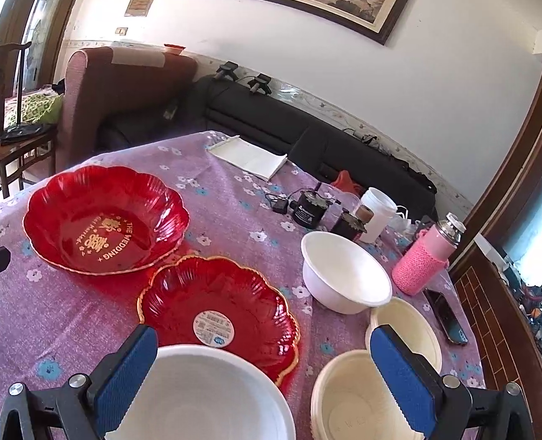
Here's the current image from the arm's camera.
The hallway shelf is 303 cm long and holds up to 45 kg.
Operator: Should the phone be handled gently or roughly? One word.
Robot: Gently
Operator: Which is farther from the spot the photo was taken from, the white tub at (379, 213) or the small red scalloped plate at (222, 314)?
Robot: the white tub
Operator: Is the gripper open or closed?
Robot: It is open
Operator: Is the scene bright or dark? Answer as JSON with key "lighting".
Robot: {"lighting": "bright"}
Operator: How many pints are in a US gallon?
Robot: There are 8 pints in a US gallon.
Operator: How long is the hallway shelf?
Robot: 303 cm
